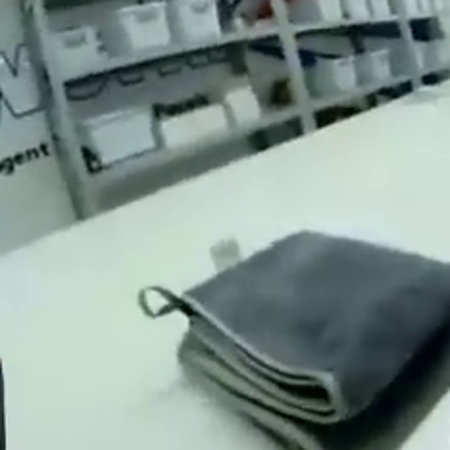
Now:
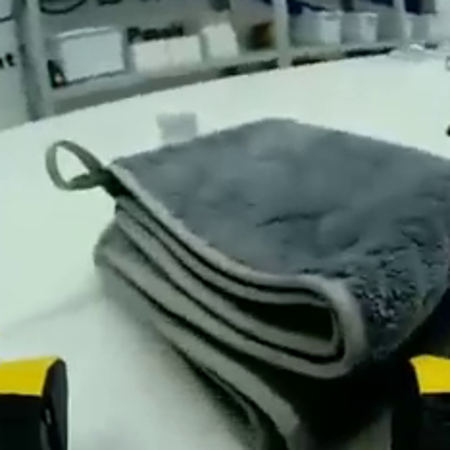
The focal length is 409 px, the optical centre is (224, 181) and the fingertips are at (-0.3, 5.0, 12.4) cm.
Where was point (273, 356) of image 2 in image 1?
[300, 413]
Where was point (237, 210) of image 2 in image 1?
[273, 318]
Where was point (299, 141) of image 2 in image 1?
[317, 255]
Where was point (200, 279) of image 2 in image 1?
[255, 370]
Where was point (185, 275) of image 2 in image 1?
[245, 368]
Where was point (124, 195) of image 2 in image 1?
[194, 315]
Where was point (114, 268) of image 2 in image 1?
[194, 364]
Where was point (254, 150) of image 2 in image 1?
[284, 268]
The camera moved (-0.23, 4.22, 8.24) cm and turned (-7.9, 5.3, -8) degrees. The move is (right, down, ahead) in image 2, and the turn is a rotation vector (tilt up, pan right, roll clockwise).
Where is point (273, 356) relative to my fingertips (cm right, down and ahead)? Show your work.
Match in image 1: (300, 413)
Lens distortion: too large to triangulate
Estimated depth ~ 11.0 cm
Right of the camera ~ 1.4 cm
Down from the camera ~ 5.0 cm
Offset = (right, down, depth) - fingertips = (1.4, 5.0, 11.0) - (-0.3, 5.0, 12.4) = (1.7, 0.0, -1.4) cm
Would closing now pinch that exact spot? yes
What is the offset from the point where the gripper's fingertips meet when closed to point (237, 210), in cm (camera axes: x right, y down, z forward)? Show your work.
Match in image 1: (273, 318)
Lens distortion: too large to triangulate
Estimated depth ~ 15.9 cm
Right of the camera = (x - centre x) * depth / focal length = (237 - 224) * 15.9 / 409 = 0.5 cm
Down from the camera = (y - centre y) * depth / focal length = (210 - 181) * 15.9 / 409 = 1.1 cm
Offset = (right, down, depth) - fingertips = (0.5, 1.1, 15.9) - (-0.3, 5.0, 12.4) = (0.8, -3.9, 3.5) cm
Would closing now pinch that exact spot? no
